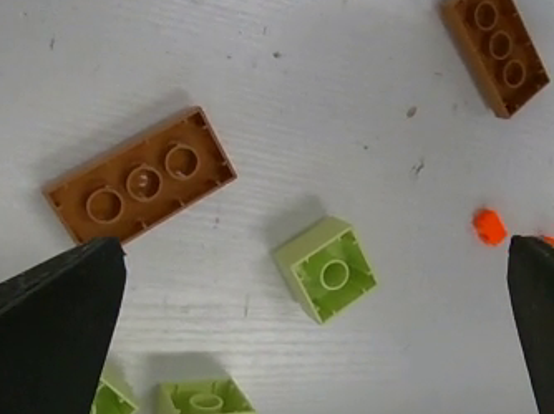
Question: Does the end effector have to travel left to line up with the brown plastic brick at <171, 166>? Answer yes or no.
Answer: yes

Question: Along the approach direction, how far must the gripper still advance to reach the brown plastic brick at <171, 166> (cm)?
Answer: About 7.8 cm.

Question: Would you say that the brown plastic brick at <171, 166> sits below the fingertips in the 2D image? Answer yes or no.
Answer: No.

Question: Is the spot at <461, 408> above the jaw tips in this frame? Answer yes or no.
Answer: No.

